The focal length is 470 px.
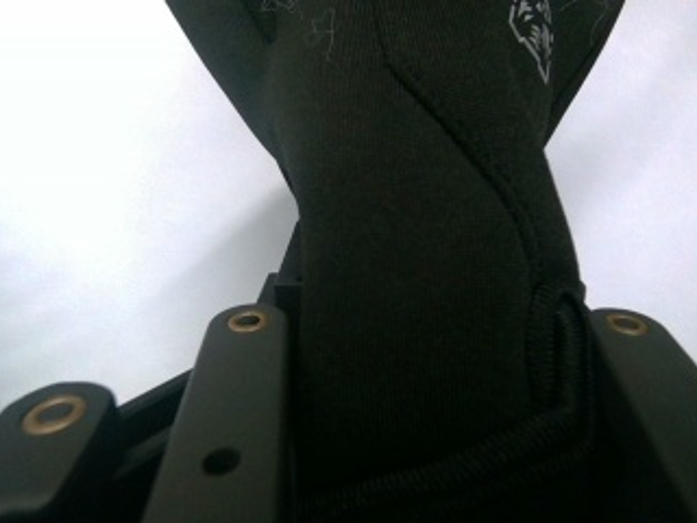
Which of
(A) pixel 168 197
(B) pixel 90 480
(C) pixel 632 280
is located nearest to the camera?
(B) pixel 90 480

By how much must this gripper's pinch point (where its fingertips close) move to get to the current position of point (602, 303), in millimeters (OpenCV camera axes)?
(76, 14, 57)

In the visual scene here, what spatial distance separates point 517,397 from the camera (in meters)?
0.070

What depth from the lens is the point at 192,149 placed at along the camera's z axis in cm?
19.7

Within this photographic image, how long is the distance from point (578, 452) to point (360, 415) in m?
0.033

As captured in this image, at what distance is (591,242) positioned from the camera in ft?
0.576

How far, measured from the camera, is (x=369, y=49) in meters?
0.081

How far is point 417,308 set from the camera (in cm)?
7.2

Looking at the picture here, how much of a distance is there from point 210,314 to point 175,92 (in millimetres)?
100

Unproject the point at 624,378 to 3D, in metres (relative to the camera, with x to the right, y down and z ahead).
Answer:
(0.039, 0.016, 0.064)

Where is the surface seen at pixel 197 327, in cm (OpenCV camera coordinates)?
(-5.4, 2.4, 17.2)

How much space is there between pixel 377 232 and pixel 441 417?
1.18 inches

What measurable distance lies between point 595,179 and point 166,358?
17.7 cm

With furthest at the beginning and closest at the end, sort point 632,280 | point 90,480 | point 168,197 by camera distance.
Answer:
point 168,197, point 632,280, point 90,480

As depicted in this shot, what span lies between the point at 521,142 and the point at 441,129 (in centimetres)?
1.5

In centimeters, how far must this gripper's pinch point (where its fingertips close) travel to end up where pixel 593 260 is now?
9.8

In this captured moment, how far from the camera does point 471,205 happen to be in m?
0.075

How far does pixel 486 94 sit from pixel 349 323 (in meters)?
0.045

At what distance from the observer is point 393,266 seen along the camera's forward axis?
0.242 feet

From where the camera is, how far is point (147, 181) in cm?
19.3

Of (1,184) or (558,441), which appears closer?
(558,441)

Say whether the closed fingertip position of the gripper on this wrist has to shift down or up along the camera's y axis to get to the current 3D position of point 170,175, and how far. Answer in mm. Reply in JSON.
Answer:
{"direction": "up", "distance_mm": 36}

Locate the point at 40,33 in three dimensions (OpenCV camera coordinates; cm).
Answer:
(-13.8, -10.2, 22.1)

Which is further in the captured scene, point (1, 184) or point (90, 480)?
point (1, 184)

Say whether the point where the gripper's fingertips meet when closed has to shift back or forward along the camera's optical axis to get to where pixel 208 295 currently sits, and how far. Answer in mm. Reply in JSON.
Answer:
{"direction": "forward", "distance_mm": 65}

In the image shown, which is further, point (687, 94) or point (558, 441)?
point (687, 94)

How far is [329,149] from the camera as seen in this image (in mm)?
80
